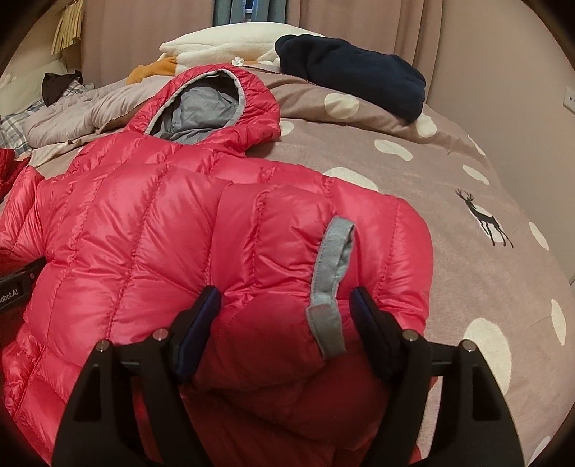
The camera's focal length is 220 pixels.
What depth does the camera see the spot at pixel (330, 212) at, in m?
0.102 meters
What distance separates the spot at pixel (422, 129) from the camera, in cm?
34.1 centimeters
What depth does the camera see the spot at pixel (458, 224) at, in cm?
18.4 centimeters
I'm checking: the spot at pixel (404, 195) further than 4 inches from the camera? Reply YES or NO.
YES
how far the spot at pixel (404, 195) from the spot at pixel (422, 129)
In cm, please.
25.7 centimeters
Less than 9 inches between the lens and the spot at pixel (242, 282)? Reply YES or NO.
YES
